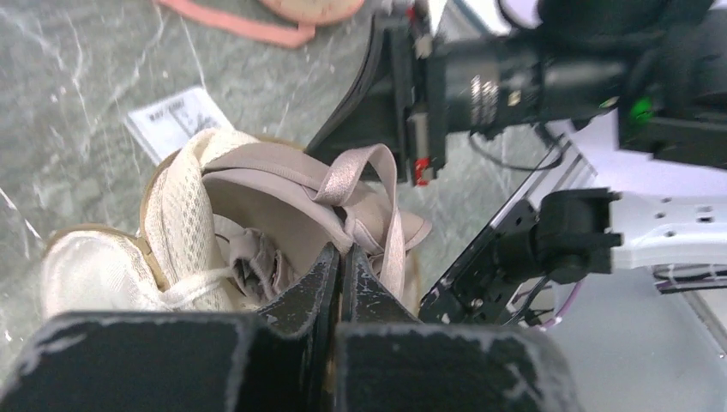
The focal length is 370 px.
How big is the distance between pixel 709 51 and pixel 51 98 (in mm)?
460

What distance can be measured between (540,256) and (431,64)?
0.909 ft

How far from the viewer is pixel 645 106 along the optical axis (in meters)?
0.198

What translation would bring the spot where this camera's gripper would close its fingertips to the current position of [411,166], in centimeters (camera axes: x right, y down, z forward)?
(3.7, -4.4, 8.6)

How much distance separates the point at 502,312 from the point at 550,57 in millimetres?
329

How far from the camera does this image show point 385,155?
0.579 feet

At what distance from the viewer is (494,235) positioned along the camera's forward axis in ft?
1.571

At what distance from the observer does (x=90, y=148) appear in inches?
12.40

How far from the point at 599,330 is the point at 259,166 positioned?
0.560 m

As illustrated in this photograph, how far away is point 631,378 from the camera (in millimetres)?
517

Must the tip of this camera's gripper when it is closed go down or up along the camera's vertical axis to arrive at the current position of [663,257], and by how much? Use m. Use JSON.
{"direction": "down", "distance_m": 0.026}

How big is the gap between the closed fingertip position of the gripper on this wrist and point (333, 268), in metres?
0.037

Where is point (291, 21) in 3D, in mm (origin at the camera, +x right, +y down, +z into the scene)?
(-86, -227, 446)

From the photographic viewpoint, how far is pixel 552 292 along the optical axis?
502mm

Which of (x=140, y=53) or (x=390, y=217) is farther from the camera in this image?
(x=140, y=53)

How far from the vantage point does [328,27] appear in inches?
18.75

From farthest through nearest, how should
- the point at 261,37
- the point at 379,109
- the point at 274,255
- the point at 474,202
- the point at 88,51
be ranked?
the point at 474,202
the point at 261,37
the point at 88,51
the point at 379,109
the point at 274,255

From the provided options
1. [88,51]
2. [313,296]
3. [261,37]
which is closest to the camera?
[313,296]

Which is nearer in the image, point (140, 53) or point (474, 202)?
point (140, 53)

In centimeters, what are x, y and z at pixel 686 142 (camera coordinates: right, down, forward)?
(17.3, -3.5, 19.5)

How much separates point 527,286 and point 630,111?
1.046 ft

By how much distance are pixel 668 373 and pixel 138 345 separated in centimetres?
75.1

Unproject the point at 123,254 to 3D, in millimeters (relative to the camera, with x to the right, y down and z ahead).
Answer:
(-114, 22, 174)

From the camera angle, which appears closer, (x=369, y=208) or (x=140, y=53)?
(x=369, y=208)

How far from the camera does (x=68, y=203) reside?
0.971ft

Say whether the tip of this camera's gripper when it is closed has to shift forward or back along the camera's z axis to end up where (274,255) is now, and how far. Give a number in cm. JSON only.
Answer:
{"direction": "forward", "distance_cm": 3.1}

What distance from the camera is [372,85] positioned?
0.211 m
